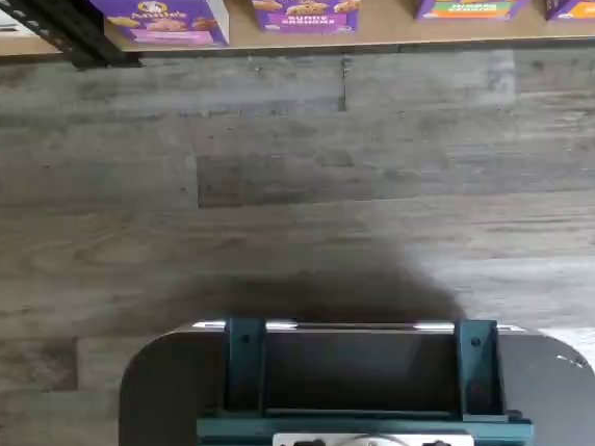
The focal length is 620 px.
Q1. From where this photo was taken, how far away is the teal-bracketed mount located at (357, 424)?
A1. Estimated at 582 millimeters.

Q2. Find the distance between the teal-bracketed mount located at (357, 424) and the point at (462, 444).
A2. That's roughly 97 millimeters.

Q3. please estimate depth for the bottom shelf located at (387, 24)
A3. Depth: 925 millimeters.

